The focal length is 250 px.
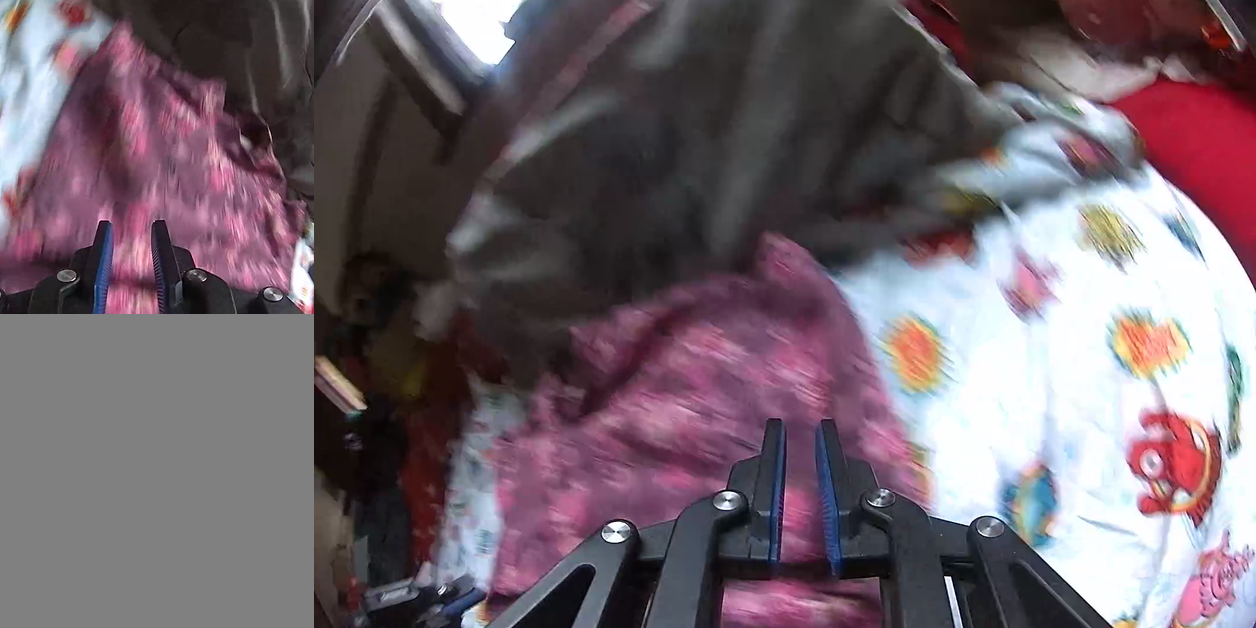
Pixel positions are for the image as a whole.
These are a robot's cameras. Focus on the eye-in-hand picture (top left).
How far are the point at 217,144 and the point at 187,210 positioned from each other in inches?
3.62

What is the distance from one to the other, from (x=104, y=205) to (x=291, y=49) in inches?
12.60

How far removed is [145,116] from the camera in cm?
22.5

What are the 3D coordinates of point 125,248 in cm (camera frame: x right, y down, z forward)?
(-2.2, 6.5, 16.9)

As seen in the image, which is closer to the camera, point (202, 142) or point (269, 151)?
point (202, 142)

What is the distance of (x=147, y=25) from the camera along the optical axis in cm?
32.8

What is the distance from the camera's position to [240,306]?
68mm

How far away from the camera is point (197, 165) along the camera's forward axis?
24.5 cm

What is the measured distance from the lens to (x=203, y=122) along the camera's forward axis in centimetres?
27.0

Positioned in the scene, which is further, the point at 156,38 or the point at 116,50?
the point at 156,38

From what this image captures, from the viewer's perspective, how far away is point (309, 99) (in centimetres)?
34.4

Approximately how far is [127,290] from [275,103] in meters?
0.331

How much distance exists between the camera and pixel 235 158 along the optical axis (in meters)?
0.299

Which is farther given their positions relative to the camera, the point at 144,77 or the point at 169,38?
the point at 169,38

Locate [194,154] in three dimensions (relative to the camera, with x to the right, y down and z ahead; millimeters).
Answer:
(37, -2, 246)

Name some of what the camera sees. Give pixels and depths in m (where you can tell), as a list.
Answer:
- grey garment (246,20)
- pink patterned garment (145,141): 0.214 m

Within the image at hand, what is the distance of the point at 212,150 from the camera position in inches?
10.50

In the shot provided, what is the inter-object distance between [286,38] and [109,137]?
0.280 metres
